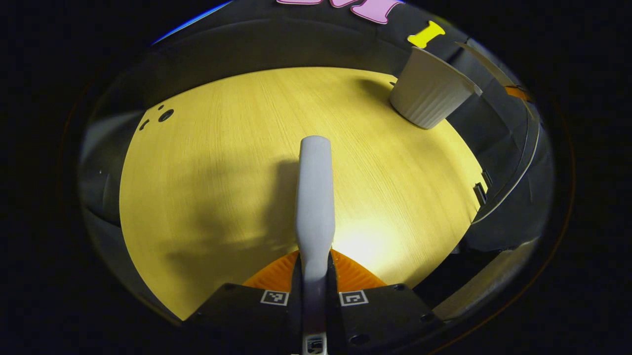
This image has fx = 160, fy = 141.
1. From the camera's point of view, how much farther is the broom at (315, 197) than the surface at (313, 265), in m?
0.021 metres.
2. I need to know which of the surface at (385, 109) and the garbage bin at (430, 95) is farther from the camera.
The surface at (385, 109).
3. Compared with the surface at (367, 262), is the surface at (259, 122) closer to the camera? Return a boolean.
False
4. Now find how far the surface at (259, 122) is from the surface at (367, 262). (Unit: m)
0.317 metres.
5. Where along the depth axis is the surface at (321, 278), counting from the camera, in m?
0.097 metres.
